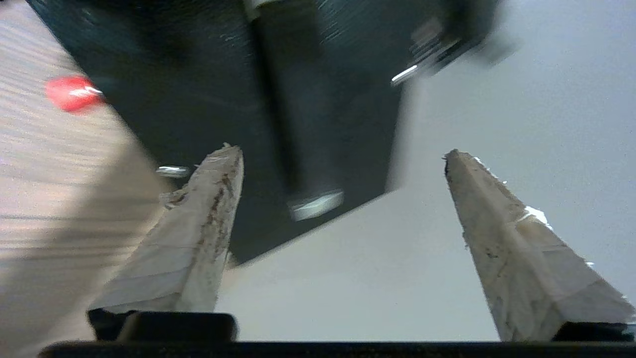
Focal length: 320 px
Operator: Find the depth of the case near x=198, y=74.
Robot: 14.0cm
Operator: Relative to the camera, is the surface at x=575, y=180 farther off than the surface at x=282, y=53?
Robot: yes
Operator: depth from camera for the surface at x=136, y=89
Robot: 13.2cm
